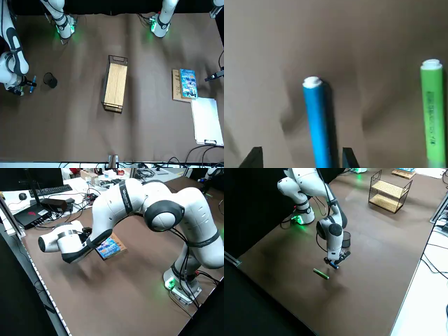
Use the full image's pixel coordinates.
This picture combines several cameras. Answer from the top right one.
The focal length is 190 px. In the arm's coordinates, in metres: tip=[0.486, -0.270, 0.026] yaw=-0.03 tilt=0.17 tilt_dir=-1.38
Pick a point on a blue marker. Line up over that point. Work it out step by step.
Blue marker: pixel (318, 130)
Where the gripper would land: (303, 140)
Offset right in the image ~ 0.014 m
Offset up in the image ~ 0.016 m
Image right, in the arm's axes = (cos(yaw), sin(yaw)) = (cos(-0.03), sin(-0.03)) = (1.000, -0.030)
Image up, in the arm's axes = (-sin(yaw), cos(yaw)) = (0.030, 1.000)
Move = offset right * image right + offset up * image up = 0.014 * (1.000, -0.030) + 0.016 * (0.030, 1.000) = (0.014, 0.016) m
Goal = tip + move = (0.486, -0.270) + (0.014, 0.016) = (0.500, -0.254) m
Distance to move = sqrt(0.014**2 + 0.016**2) = 0.021 m
Lined up already (within 0.02 m)? 0.021 >= 0.02, so no
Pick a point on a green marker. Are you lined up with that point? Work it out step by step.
Green marker: pixel (432, 121)
Where the gripper would land: (303, 140)
Offset right in the image ~ 0.114 m
Offset up in the image ~ 0.020 m
Image right, in the arm's axes = (cos(yaw), sin(yaw)) = (cos(-0.03), sin(-0.03)) = (1.000, -0.030)
Image up, in the arm's axes = (-sin(yaw), cos(yaw)) = (0.030, 1.000)
Move = offset right * image right + offset up * image up = 0.114 * (1.000, -0.030) + 0.020 * (0.030, 1.000) = (0.115, 0.017) m
Goal = tip + move = (0.486, -0.270) + (0.115, 0.017) = (0.601, -0.253) m
Distance to move = sqrt(0.115**2 + 0.017**2) = 0.116 m
Lined up (within 0.02 m)? 0.116 >= 0.02, so no
